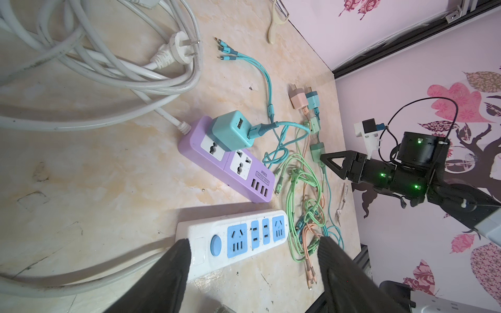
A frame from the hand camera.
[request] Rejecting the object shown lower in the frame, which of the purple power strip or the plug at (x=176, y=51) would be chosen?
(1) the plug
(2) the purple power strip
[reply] 1
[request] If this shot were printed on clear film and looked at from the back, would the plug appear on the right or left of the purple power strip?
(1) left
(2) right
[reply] 2
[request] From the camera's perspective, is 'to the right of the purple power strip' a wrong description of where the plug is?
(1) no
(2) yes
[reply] 2
